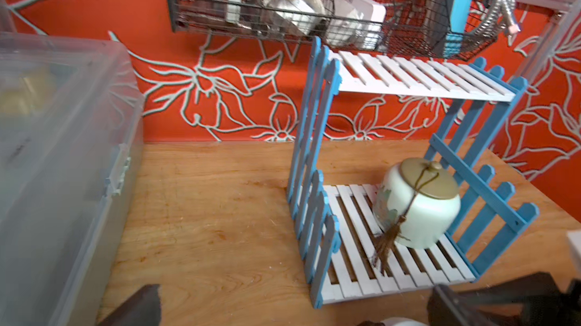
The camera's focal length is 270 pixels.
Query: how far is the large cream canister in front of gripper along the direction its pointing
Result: roughly 11.5 inches
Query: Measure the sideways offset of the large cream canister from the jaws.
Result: right by 8.0 inches
